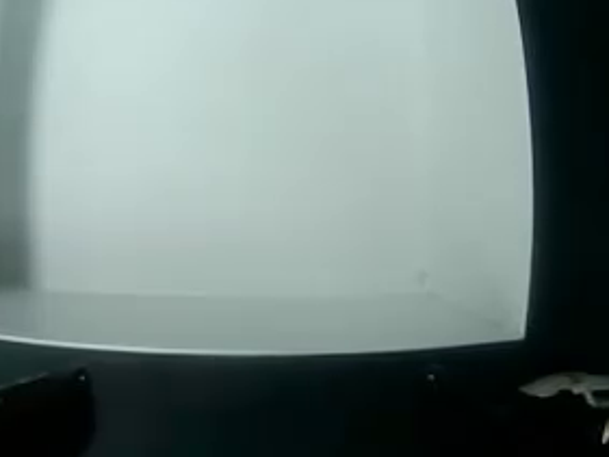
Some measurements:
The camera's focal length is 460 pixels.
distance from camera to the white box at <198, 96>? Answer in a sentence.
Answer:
That's 33.3cm.
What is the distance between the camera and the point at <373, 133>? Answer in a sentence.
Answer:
That's 34.9cm.
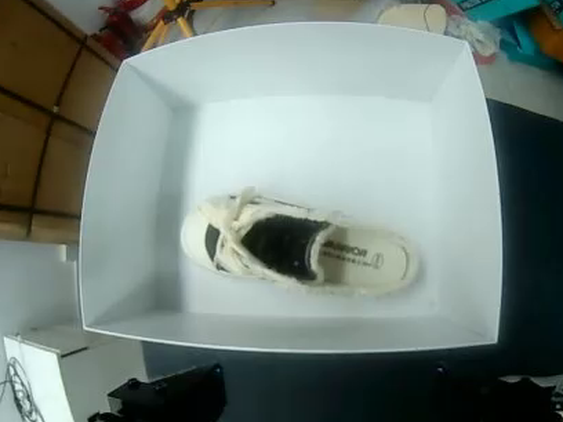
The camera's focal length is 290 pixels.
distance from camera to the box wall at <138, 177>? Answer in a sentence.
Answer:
That's 33.7cm.
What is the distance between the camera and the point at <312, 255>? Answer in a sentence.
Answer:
That's 25.7cm.
